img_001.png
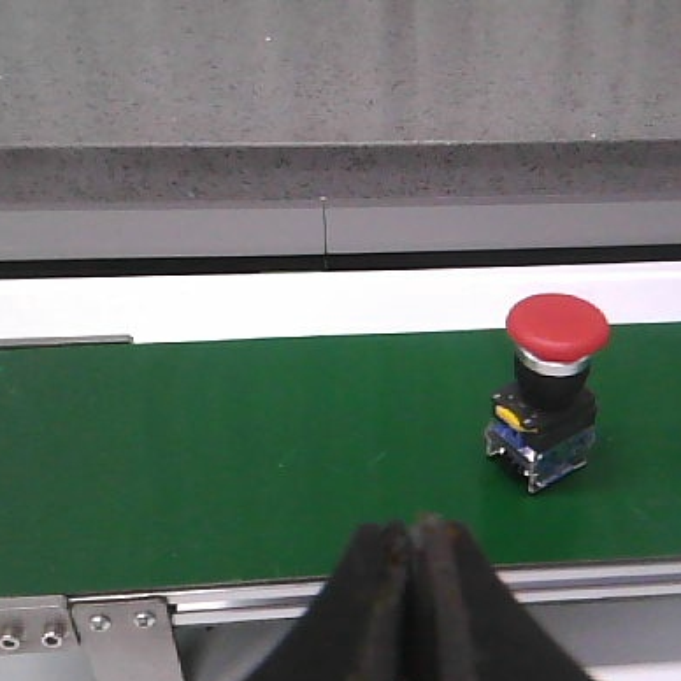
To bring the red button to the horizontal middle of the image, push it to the left.
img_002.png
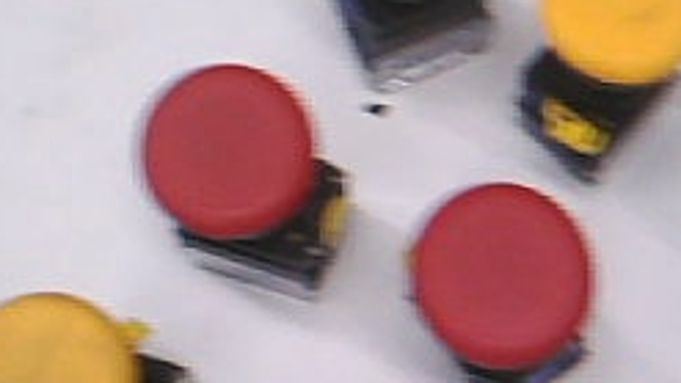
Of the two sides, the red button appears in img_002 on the right.
